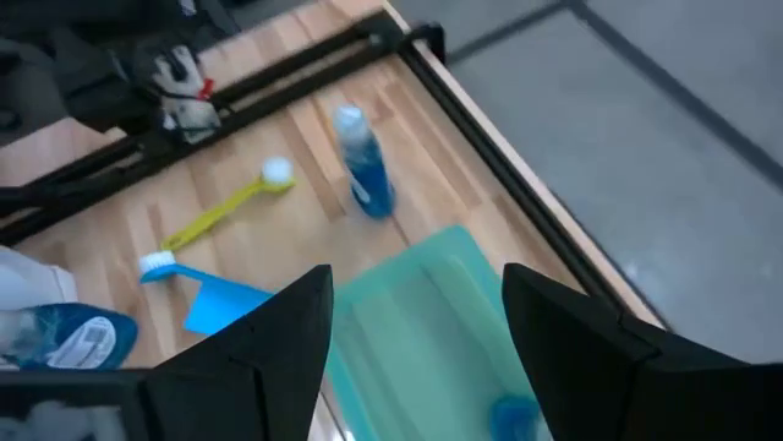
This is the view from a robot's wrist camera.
does the gripper's pointing line pass within 3.9 cm of the bottle at 373,195
Write 1 for yes and 0 for no. -> 0
